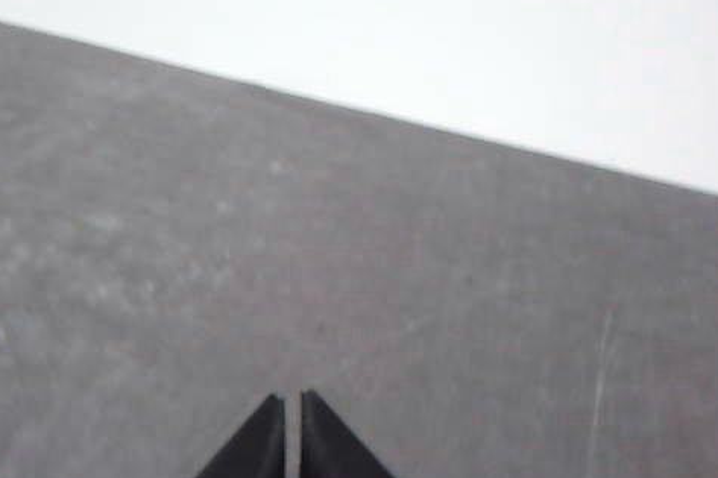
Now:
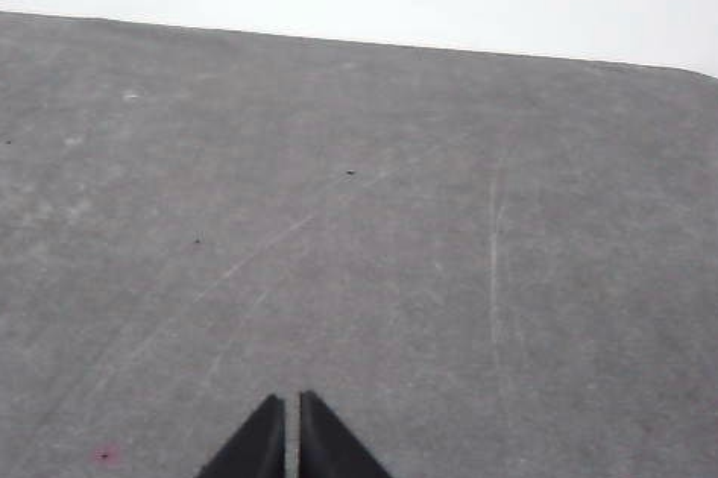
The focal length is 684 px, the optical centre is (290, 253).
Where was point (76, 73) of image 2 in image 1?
[232, 138]
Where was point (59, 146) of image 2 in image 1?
[212, 210]
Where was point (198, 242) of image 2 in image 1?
[322, 326]
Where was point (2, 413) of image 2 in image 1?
[146, 460]
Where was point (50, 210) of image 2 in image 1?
[200, 272]
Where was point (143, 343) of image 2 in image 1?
hidden
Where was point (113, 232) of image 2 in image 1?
[250, 304]
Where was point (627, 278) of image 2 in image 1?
out of view
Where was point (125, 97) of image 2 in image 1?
[272, 169]
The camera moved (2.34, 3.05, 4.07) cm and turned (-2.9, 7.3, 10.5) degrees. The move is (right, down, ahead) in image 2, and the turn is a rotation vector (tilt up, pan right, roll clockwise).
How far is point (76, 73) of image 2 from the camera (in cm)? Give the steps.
In image 1: (232, 138)
Lens distortion: small
Without the rotation = (232, 138) rotated by (2.9, -7.3, -10.5) degrees = (118, 120)
Parallax in y = 120 - 73 = 47 px
Pixels from centre = 120 - 253 = -133 px
Depth = (focal length × move down - pixels from centre × move ahead) / parallax = (684 × 3.05 - (-133) × 4.07) / 47 = (2086.2 - (-541.31)) / 47 = 2627.51 / 47 = 55.9 cm
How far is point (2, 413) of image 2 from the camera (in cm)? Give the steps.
In image 1: (146, 460)
Lens distortion: small
Without the rotation = (146, 460) rotated by (2.9, -7.3, -10.5) degrees = (94, 460)
Parallax in x = 94 - 2 = 92 px
Pixels from centre = 94 - 290 = -196 px
Depth = (focal length × move right - pixels from centre × move ahead) / parallax = (684 × 2.34 - (-196) × 4.07) / 92 = (1600.56 - (-797.72)) / 92 = 2398.28 / 92 = 26.1 cm
